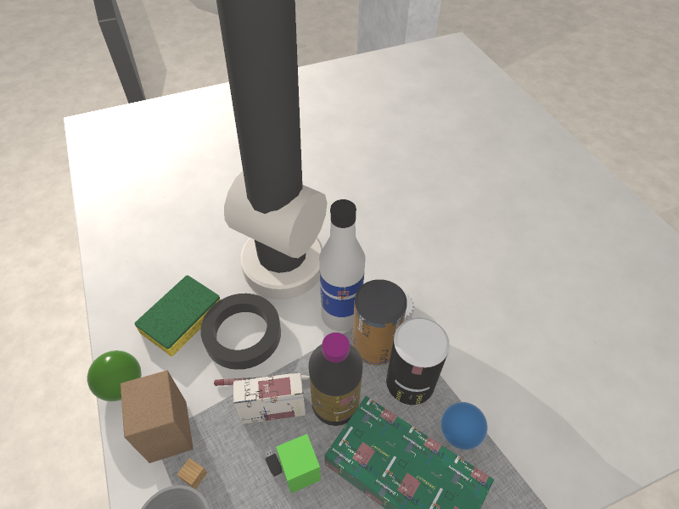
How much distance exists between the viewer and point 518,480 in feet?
2.031

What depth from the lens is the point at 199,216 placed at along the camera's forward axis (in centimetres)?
88.6

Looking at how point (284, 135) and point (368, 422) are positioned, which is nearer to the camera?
point (284, 135)

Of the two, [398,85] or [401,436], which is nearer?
[401,436]

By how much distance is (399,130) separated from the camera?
3.406 ft

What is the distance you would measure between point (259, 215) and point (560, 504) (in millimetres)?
514

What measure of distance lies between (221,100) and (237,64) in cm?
61.8

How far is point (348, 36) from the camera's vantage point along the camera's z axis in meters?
2.634

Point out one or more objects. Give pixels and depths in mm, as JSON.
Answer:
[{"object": "box", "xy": [155, 416], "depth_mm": 565}]

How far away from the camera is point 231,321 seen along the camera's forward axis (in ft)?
2.482

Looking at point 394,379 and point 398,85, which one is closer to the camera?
point 394,379

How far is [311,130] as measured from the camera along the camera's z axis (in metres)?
1.036

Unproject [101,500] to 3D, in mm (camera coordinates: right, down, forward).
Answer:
(-589, 610, 1256)

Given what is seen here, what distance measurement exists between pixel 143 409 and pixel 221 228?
14.61 inches

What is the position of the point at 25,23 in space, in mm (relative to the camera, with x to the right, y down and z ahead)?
(-1666, -1225, 2688)

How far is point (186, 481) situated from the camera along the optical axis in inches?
23.47

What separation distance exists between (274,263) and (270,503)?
0.320m

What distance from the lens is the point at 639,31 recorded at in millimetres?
2684
